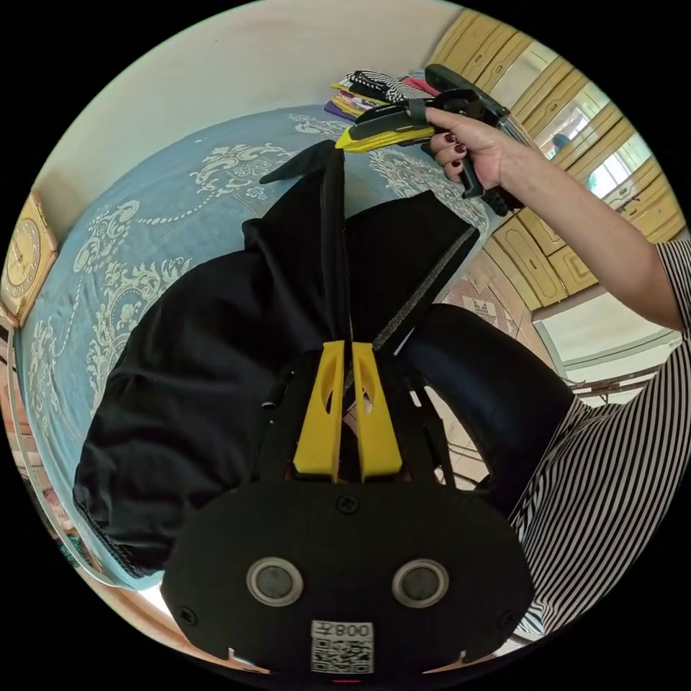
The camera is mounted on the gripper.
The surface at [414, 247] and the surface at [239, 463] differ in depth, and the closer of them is the surface at [239, 463].
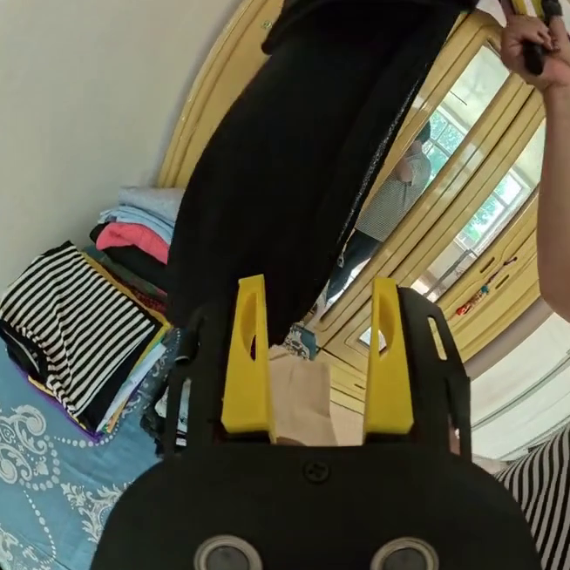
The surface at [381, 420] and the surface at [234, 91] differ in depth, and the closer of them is the surface at [381, 420].
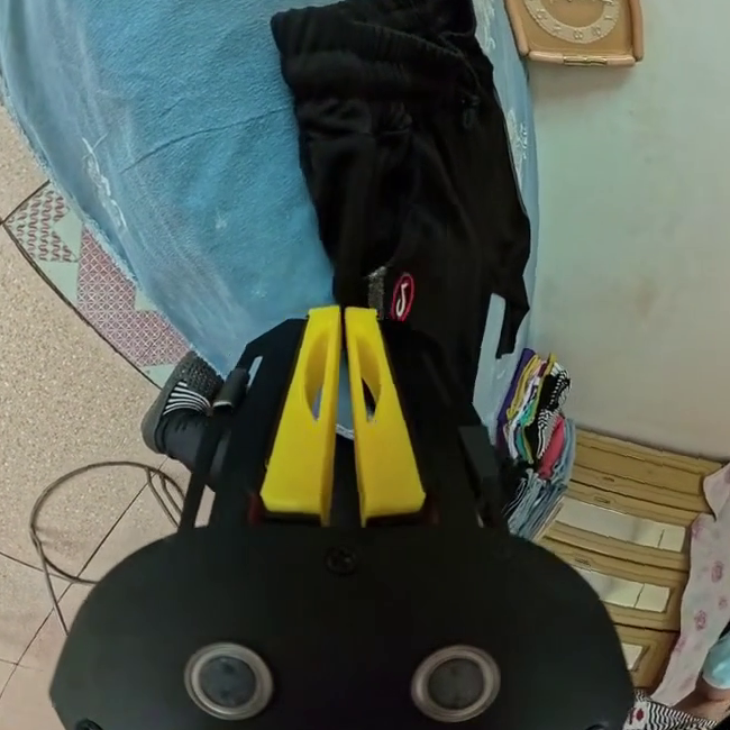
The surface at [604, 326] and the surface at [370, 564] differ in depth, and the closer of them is the surface at [370, 564].
